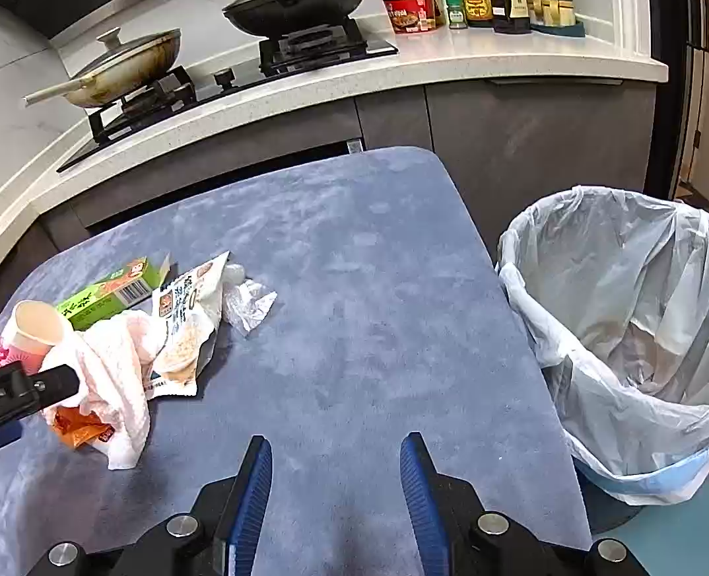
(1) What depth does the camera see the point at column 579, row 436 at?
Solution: about 210 mm
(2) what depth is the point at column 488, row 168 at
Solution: about 732 mm
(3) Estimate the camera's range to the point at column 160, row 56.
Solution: about 734 mm
